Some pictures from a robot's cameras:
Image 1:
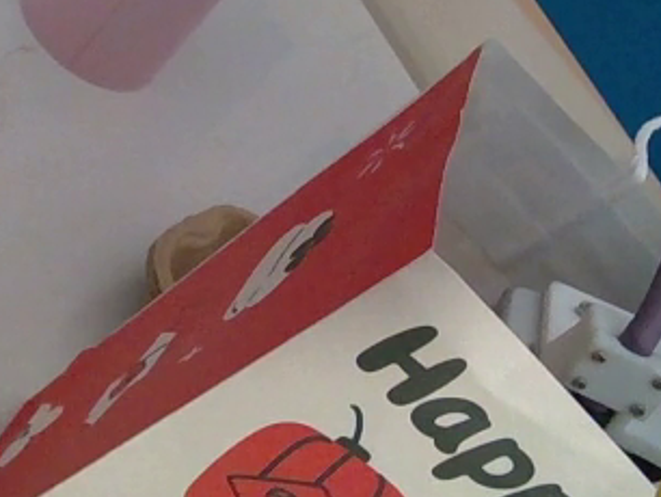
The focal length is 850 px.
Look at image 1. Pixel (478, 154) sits 0.272 meters from the camera.
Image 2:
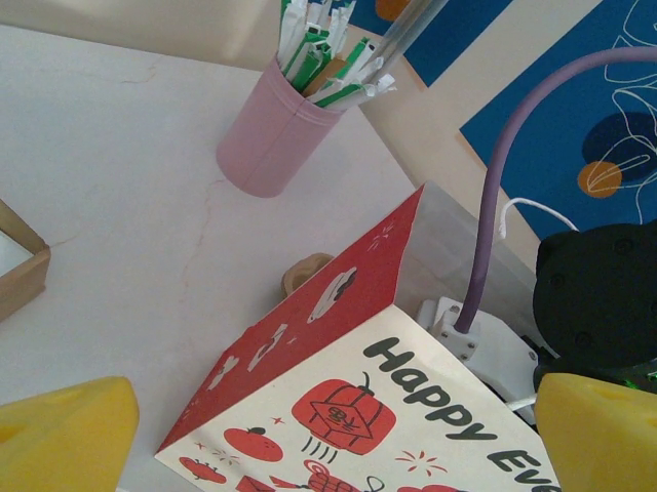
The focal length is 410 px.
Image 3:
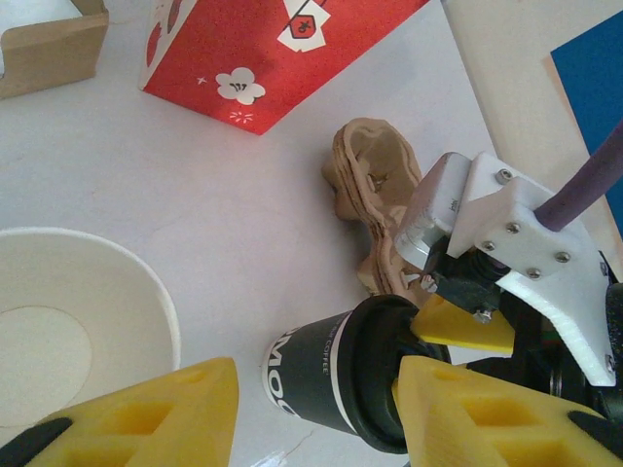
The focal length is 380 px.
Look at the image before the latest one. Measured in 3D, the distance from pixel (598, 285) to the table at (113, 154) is 0.457 meters.
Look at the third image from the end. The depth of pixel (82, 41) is 0.495 meters.
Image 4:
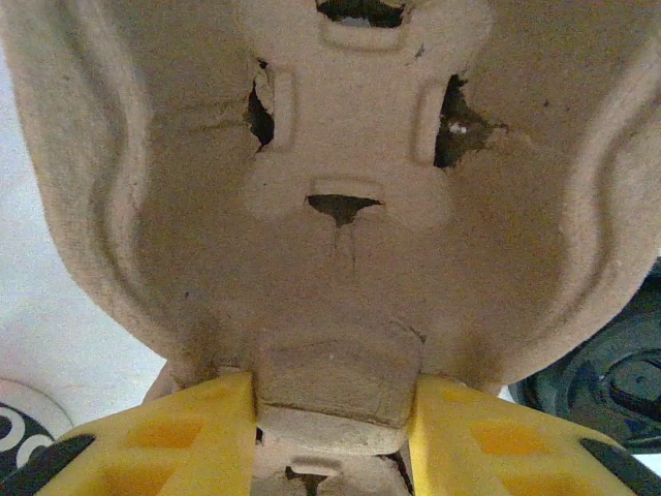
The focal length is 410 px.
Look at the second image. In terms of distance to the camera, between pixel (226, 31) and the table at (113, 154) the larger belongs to pixel (226, 31).
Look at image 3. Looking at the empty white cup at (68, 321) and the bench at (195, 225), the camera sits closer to the empty white cup.
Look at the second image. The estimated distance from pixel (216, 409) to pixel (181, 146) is 0.361 meters.
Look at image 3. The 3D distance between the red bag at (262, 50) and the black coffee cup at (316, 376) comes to 0.211 meters.
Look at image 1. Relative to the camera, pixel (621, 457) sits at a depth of 0.171 meters.
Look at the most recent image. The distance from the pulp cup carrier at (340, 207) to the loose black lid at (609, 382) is 0.129 meters.
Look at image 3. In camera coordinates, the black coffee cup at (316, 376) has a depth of 0.225 meters.
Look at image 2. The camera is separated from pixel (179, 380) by 0.351 meters.
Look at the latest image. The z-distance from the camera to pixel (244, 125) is 0.099 meters.
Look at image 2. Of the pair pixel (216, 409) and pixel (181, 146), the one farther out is pixel (181, 146).
